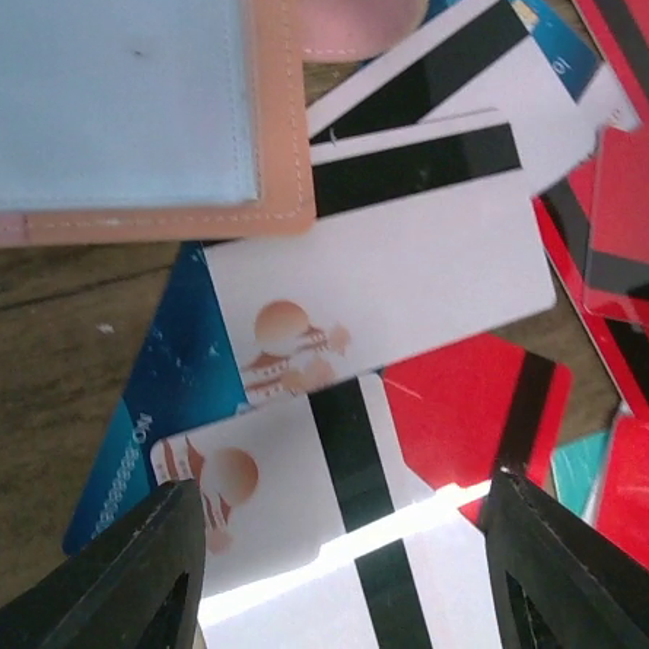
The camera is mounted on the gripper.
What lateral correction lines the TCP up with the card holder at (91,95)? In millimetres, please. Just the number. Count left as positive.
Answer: 50
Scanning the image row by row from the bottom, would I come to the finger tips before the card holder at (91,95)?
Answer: yes
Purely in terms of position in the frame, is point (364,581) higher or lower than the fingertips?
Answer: lower
